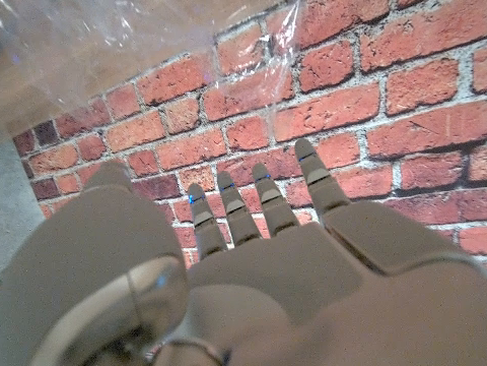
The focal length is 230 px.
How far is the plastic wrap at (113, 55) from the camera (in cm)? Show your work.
Real span ≈ 40.5 cm
Edge pixels: (10, 55), (292, 55)
Span in pixels = 292 - 10 = 282 px
Depth = focal length × real span / span in pixels = 230 × 40.5 / 282 = 33.0 cm
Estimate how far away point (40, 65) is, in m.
0.32
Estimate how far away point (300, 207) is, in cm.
48.1
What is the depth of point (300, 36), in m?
0.38
